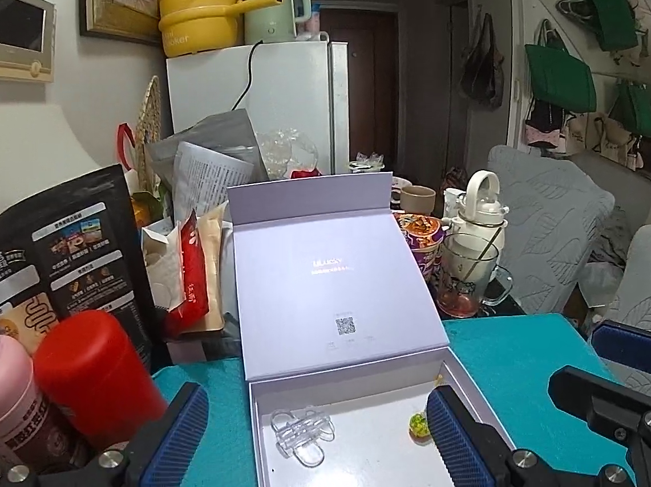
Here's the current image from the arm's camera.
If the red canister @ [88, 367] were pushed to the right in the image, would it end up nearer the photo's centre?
yes
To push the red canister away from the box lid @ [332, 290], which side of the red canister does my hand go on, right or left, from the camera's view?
right
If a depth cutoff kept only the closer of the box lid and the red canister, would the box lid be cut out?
yes
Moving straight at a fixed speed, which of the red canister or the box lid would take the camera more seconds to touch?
the box lid
